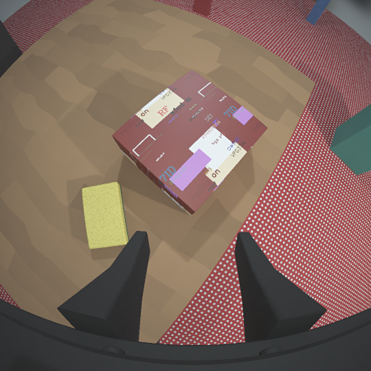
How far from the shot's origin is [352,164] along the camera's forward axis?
1.351m

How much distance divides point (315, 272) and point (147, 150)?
61.40 inches

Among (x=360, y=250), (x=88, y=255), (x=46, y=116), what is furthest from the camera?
(x=360, y=250)

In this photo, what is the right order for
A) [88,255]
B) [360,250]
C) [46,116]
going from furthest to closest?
[360,250]
[46,116]
[88,255]

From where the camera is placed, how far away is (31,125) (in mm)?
374

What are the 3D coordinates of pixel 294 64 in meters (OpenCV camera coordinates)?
(1.098, -1.241, 1.623)

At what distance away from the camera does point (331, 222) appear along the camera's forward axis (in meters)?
1.305

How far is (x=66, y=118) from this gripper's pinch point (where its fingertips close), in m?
0.434

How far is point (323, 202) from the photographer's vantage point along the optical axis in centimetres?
133.5

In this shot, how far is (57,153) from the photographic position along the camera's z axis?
36.3cm

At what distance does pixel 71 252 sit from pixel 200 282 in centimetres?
24.4

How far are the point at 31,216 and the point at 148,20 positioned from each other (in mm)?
599

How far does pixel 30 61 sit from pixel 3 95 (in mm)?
132

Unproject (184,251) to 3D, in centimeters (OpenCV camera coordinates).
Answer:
(-0.1, 11.4, 33.9)

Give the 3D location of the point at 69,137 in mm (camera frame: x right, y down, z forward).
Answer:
(-244, -100, 372)

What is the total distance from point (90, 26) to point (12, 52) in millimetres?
1347

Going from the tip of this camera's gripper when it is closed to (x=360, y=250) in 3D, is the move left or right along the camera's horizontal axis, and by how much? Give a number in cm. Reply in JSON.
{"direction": "right", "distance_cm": 153.3}

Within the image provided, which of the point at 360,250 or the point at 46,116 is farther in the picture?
the point at 360,250

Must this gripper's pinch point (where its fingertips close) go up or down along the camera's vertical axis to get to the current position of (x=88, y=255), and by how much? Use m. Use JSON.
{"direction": "down", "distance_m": 0.104}

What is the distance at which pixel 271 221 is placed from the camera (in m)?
1.285

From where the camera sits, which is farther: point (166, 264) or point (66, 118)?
point (66, 118)

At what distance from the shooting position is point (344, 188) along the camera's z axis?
137.3 cm

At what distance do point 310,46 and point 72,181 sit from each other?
2.775 metres

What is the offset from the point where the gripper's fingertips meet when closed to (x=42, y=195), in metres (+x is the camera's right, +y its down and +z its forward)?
(-0.294, -0.003, 0.263)

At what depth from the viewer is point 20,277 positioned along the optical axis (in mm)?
304

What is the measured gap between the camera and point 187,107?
305 millimetres
